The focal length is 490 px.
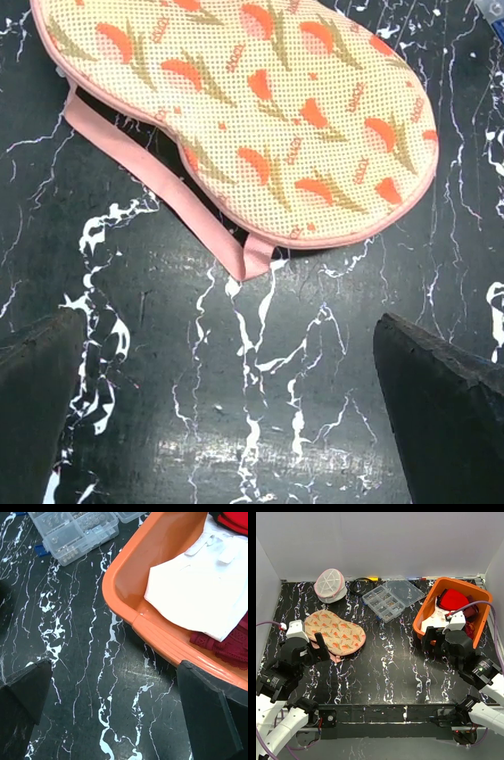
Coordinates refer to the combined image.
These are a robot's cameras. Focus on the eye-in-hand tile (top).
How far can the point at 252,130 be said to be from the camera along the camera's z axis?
1.111 ft

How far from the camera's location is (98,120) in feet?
1.16

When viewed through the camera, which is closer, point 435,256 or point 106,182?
point 106,182

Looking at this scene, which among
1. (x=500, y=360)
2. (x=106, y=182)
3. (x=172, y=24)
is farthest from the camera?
(x=500, y=360)

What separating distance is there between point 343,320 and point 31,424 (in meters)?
0.29

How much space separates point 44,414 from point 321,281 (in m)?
0.28

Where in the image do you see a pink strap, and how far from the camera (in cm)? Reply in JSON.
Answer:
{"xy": [137, 155], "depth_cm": 35.8}

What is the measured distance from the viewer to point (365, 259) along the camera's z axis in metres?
0.39

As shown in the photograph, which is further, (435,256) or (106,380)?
(435,256)

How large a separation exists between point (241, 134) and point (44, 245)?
15.6cm

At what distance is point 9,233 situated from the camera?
332 millimetres

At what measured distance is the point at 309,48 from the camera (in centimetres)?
35.2

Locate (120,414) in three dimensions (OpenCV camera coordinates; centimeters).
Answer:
(-9.0, 11.1, 33.0)

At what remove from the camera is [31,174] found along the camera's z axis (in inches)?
13.45

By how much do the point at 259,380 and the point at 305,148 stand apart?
6.66 inches

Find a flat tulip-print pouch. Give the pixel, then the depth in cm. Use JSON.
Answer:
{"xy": [250, 98], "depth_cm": 34.0}

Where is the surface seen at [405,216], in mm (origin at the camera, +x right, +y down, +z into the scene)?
(123, -28, 398)

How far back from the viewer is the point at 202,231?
0.36m

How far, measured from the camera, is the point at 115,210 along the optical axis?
0.35 meters
